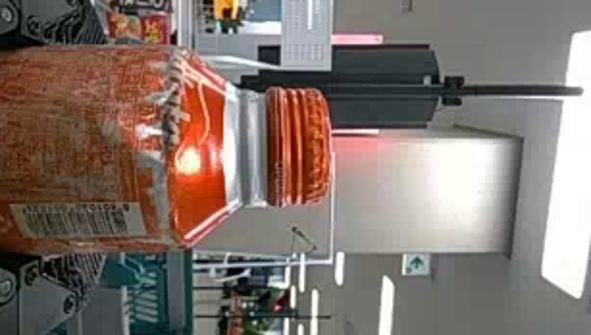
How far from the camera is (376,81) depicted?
1.60m

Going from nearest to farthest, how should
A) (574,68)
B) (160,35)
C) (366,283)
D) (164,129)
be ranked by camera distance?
(164,129) < (160,35) < (574,68) < (366,283)

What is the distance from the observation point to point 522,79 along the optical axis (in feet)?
8.33

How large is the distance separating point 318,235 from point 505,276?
1.18 m

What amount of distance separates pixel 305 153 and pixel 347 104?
1.54 metres

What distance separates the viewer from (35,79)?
0.12 meters

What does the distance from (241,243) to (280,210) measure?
0.988ft

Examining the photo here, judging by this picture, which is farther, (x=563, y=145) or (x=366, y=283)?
(x=366, y=283)

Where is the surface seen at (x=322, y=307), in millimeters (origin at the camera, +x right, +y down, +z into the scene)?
(414, 2219, 6788)

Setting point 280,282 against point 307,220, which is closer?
point 307,220

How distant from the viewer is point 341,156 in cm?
243.8

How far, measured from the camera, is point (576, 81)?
2.06 m

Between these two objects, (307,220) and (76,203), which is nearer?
(76,203)

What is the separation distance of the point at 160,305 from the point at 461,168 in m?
2.22

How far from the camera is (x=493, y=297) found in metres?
2.78

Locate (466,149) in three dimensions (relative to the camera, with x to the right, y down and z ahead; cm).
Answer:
(98.8, -10.9, 249.7)

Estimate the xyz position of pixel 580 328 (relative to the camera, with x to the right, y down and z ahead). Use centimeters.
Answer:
(133.2, 75.3, 208.8)

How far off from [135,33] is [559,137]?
6.688 ft

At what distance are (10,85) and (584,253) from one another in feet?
7.86

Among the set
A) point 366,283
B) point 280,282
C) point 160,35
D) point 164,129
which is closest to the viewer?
point 164,129

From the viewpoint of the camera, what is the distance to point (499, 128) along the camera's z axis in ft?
9.03

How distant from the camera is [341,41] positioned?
215.2 centimetres

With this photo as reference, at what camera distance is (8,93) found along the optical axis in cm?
12.2
